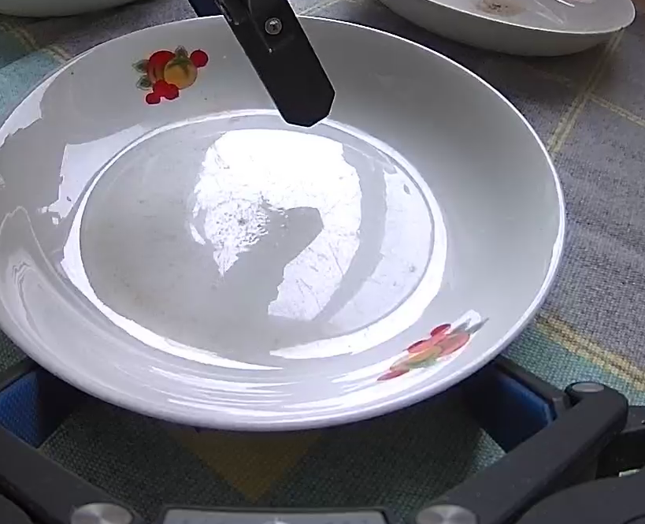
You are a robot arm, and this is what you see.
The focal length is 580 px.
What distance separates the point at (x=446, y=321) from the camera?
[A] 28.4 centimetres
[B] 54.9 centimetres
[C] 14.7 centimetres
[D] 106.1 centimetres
[C]
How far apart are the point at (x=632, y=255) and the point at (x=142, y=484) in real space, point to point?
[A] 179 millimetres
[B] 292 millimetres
[A]
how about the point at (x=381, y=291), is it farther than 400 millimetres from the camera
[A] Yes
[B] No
[B]
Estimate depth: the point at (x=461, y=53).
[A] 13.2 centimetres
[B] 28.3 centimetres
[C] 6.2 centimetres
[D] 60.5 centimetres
[B]
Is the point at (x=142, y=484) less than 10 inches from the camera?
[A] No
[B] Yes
[B]
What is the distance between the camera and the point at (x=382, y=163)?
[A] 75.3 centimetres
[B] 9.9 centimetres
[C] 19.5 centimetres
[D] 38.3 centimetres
[C]
